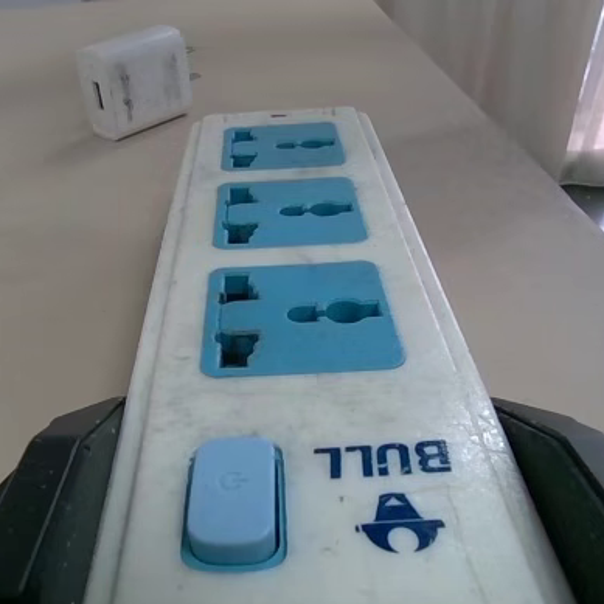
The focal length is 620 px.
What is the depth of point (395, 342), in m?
0.098
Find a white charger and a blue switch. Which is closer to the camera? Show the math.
White charger: at (134, 73), depth ~ 23.6 cm
Blue switch: at (233, 528), depth ~ 6.8 cm
Compare the depths: 6.8 < 23.6
Answer: blue switch
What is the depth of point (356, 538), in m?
0.070
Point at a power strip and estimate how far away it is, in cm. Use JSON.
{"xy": [309, 415], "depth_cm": 8.6}
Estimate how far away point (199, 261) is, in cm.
12.4
